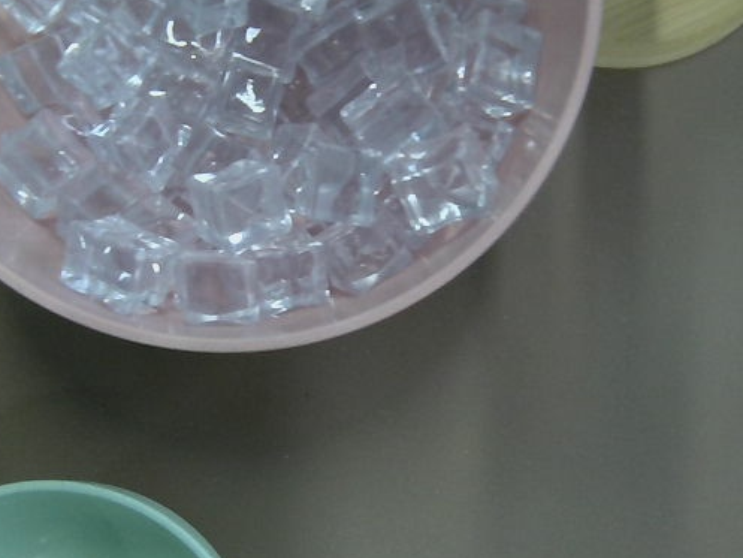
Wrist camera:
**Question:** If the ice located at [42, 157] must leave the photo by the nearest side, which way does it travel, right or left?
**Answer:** Left

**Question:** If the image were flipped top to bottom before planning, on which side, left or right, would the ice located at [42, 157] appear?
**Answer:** Left

